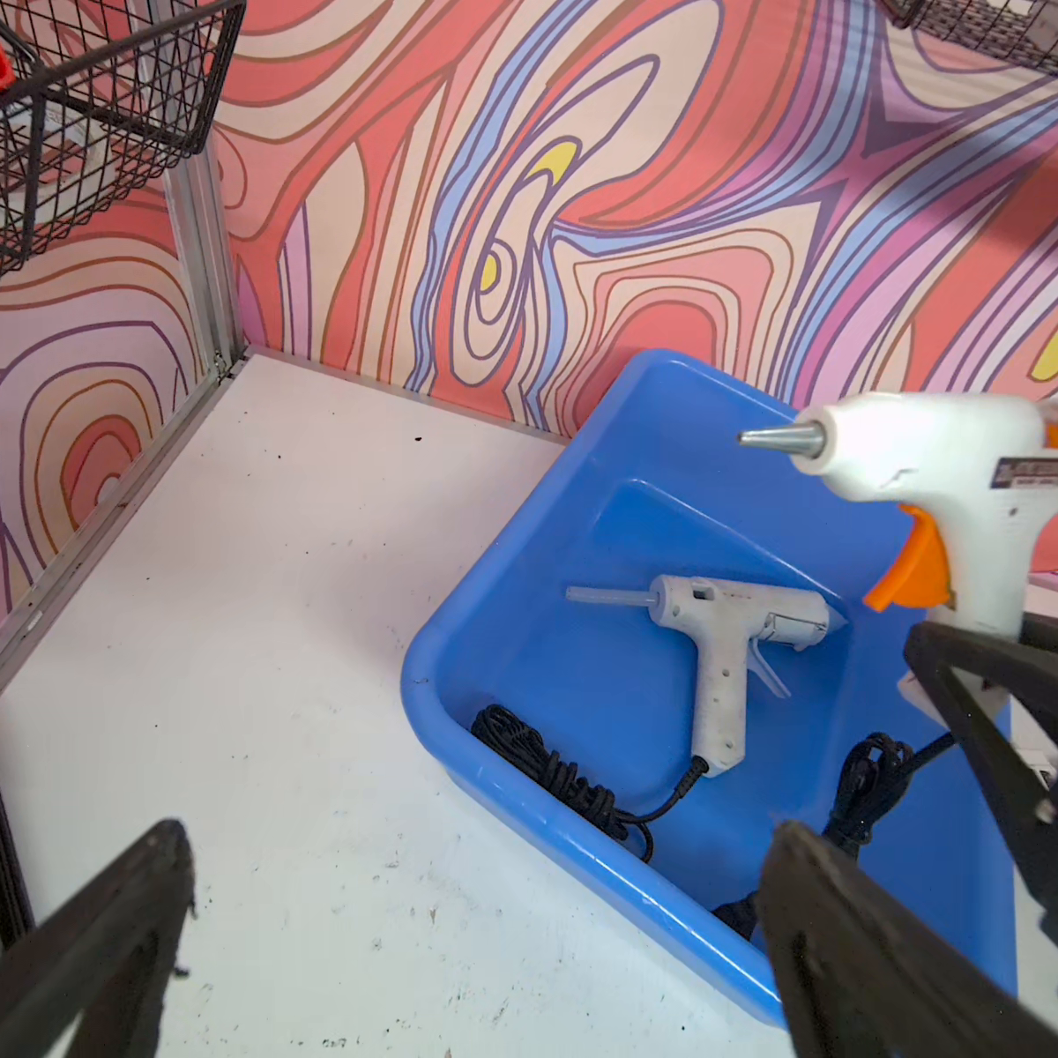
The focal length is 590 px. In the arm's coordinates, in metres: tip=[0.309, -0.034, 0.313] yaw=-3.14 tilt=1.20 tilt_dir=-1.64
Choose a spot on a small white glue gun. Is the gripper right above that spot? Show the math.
Small white glue gun: pixel (732, 614)
Going straight down, the gripper lands at: (374, 1009)
Error right in the image ~ 0.256 m
Error up in the image ~ 0.233 m
Image right, in the arm's axes = (cos(yaw), sin(yaw)) = (cos(-3.14), sin(-3.14)) = (-1.000, -0.002)
Image up, in the arm's axes = (-sin(yaw), cos(yaw)) = (0.002, -1.000)
Move = error right * image right + error up * image up = 0.256 * (-1.000, -0.002) + 0.233 * (0.002, -1.000) = (-0.256, -0.234) m
Target = tip + move = (0.309, -0.034) + (-0.256, -0.234) = (0.053, -0.268) m
Distance to move = sqrt((-0.256)**2 + (-0.234)**2) = 0.347 m
Lined up (within 0.02 m)? 0.347 >= 0.02, so no
